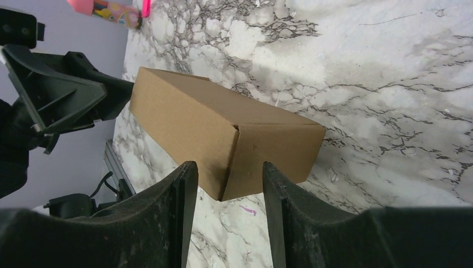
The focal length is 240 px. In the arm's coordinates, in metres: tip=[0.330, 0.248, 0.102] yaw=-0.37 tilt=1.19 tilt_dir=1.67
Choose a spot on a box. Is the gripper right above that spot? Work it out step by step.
Box: pixel (216, 128)
Going straight down, the gripper lands at: (229, 166)
Error right in the image: about -0.004 m
Error up in the image: about 0.023 m
Image right, in the arm's axes = (cos(yaw), sin(yaw)) = (cos(-0.37), sin(-0.37)) = (0.932, -0.362)
Image up, in the arm's axes = (-sin(yaw), cos(yaw)) = (0.362, 0.932)
Move = error right * image right + error up * image up = -0.004 * (0.932, -0.362) + 0.023 * (0.362, 0.932) = (0.005, 0.023) m
Goal = tip + move = (0.330, 0.248) + (0.005, 0.023) = (0.335, 0.271) m
Distance to move = sqrt(0.005^2 + 0.023^2) = 0.024 m
Lined up (within 0.02 m)? 0.024 >= 0.02, so no
